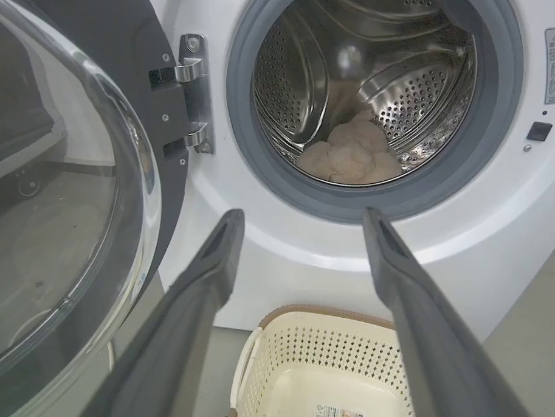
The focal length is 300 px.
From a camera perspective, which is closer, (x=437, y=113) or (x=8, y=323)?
(x=8, y=323)

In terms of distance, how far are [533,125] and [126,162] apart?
0.428 meters

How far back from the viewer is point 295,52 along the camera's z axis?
66.3cm

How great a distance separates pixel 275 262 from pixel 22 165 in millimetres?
332

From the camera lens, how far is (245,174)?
42.0 cm

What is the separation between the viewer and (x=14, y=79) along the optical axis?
205mm

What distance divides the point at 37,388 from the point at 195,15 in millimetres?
366

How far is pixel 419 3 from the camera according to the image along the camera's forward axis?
0.558m

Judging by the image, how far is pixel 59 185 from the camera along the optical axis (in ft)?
0.855

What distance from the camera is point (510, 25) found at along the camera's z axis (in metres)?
0.262

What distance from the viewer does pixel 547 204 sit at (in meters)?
0.345

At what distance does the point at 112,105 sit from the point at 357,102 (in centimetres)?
63.3

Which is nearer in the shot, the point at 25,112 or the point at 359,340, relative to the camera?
the point at 25,112

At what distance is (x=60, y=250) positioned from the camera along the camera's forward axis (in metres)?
0.286

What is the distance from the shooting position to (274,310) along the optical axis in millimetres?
548

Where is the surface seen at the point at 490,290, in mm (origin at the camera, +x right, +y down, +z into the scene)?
(339, 133, 445)

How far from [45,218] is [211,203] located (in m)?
0.198

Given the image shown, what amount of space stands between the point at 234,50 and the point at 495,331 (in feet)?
2.519

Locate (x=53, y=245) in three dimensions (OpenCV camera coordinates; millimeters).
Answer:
(-200, 32, 279)

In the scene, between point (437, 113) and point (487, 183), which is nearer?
point (487, 183)

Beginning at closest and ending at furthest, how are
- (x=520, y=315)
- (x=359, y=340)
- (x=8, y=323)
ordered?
(x=8, y=323) → (x=359, y=340) → (x=520, y=315)

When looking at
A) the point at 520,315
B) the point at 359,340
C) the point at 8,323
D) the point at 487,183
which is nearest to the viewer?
the point at 8,323

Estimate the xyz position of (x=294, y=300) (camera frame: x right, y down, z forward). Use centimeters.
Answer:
(2.8, 16.2, 52.7)
